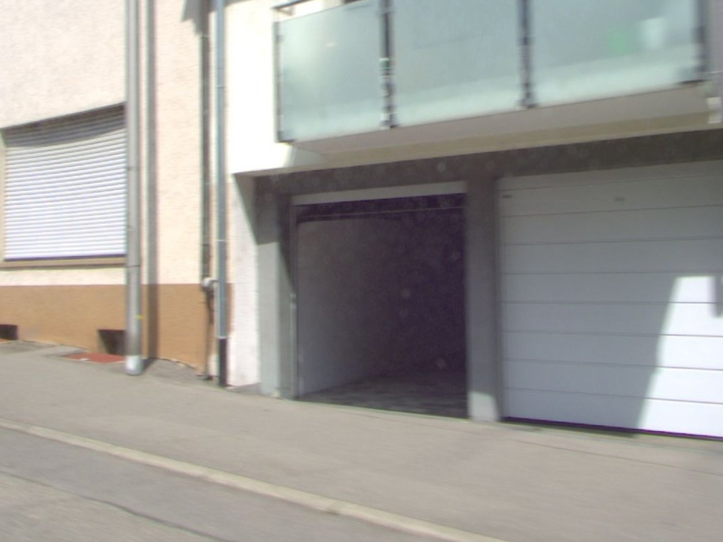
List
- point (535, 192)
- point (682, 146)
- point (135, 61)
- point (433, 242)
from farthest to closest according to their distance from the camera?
point (433, 242)
point (135, 61)
point (535, 192)
point (682, 146)

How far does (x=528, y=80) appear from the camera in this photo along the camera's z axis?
5.14m

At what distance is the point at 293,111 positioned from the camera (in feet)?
21.2

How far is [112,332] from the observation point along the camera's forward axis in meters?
9.13

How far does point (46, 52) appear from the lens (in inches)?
376

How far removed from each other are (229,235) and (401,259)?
11.4ft

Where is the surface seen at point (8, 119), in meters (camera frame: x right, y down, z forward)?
(-5.00, -2.08, 10.01)

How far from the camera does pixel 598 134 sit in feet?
18.8

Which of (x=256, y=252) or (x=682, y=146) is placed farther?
(x=256, y=252)

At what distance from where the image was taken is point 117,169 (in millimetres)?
8969

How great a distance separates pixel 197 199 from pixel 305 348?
6.93 ft

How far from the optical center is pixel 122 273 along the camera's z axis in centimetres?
877

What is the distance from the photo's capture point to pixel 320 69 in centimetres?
644

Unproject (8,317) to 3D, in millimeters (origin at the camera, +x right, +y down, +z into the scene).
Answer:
(-4942, 626, 10053)

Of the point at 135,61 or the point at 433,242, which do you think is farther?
the point at 433,242

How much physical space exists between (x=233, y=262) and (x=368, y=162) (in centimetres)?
189

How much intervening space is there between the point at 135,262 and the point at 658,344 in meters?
5.28

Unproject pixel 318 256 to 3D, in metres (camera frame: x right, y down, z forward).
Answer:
(-0.54, -0.18, 8.74)

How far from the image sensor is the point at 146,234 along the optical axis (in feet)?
27.8

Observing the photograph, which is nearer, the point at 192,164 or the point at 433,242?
the point at 192,164

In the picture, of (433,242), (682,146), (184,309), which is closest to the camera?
(682,146)

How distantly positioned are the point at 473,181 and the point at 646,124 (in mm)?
1665

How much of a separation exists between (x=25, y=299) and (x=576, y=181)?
7515 millimetres
